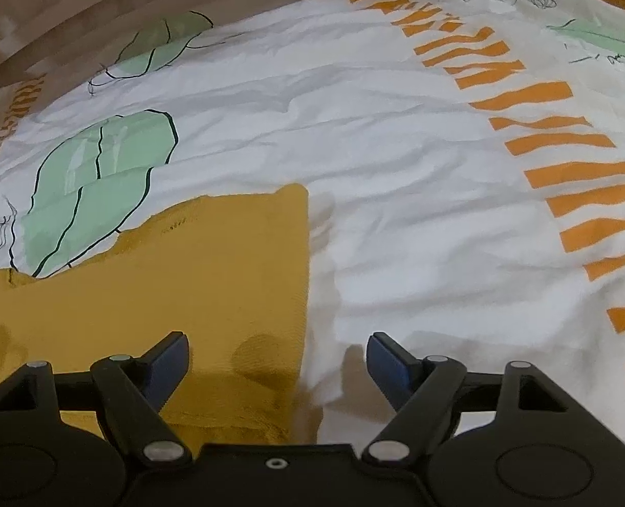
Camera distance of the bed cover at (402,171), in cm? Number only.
23.7
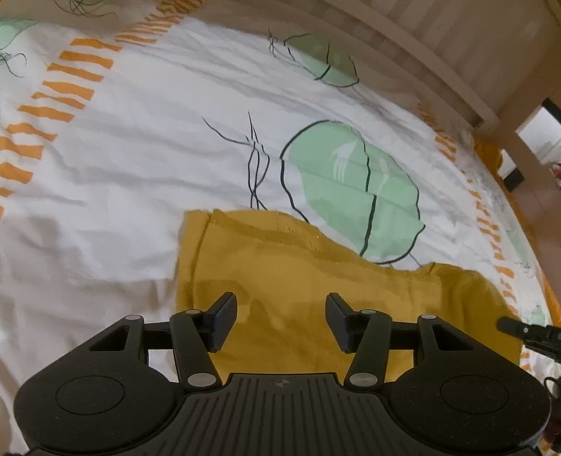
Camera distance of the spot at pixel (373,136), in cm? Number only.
48.3
